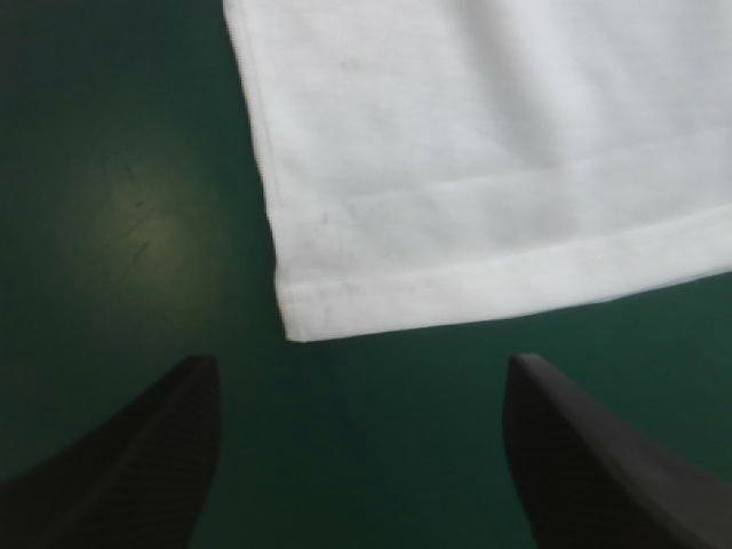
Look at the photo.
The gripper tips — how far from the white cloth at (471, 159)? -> Roughly 9.4 cm
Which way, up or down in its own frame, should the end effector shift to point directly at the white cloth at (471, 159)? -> Up
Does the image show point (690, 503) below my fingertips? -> Yes
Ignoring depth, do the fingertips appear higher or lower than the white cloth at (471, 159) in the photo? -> Lower
